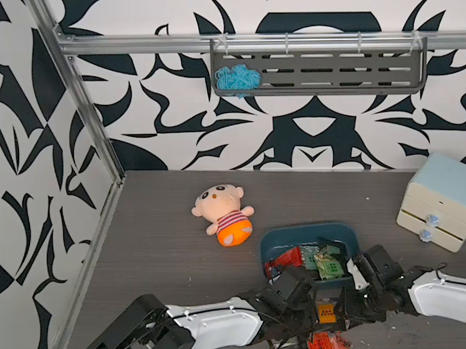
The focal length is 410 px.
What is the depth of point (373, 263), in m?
0.752
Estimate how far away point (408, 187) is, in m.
1.002
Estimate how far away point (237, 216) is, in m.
1.040
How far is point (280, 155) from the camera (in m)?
1.230
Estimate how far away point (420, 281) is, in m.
0.669
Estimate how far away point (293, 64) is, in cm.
94.4
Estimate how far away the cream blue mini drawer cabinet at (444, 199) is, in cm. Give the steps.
True span: about 20.7 cm
Endpoints: (424, 236), (465, 162)
Apparent span = sqrt((465 - 424)^2 + (236 - 162)^2) = 85 px
Distance = focal length * true span / apparent span = 410 * 20.7 / 85 = 99.8 cm
